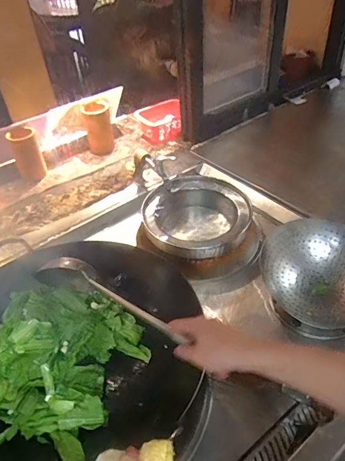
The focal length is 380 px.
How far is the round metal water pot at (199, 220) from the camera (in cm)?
109.6
